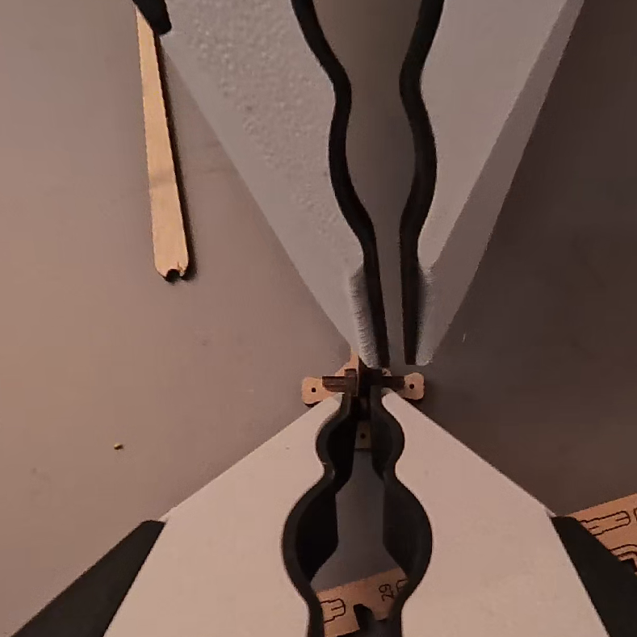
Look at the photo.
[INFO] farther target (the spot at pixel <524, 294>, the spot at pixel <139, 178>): spot at pixel <139, 178>
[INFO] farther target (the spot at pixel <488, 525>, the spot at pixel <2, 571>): spot at pixel <2, 571>
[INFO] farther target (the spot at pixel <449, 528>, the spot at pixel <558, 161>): spot at pixel <558, 161>
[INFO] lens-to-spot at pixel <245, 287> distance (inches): 6.8
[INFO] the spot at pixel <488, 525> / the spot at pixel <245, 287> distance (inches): 4.0
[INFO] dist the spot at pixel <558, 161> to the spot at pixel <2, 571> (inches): 6.8
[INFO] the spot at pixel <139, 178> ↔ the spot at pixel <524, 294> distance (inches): 4.2
